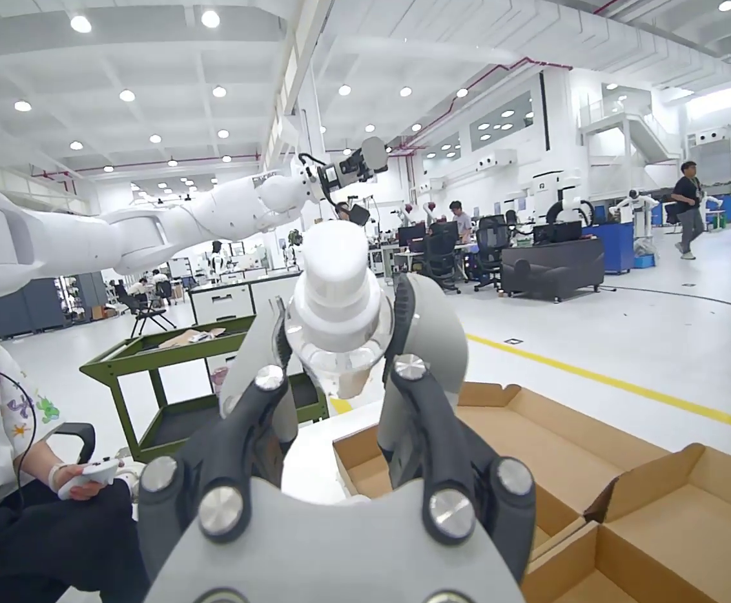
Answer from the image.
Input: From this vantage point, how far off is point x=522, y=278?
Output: 354 centimetres
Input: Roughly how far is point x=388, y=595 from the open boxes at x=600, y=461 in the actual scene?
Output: 62 centimetres
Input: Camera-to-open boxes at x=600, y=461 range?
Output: 49 centimetres
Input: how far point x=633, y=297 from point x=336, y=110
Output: 588 centimetres
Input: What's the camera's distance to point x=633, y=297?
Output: 292 centimetres
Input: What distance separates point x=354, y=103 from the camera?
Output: 596 centimetres
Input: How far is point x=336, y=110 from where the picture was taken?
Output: 607 centimetres
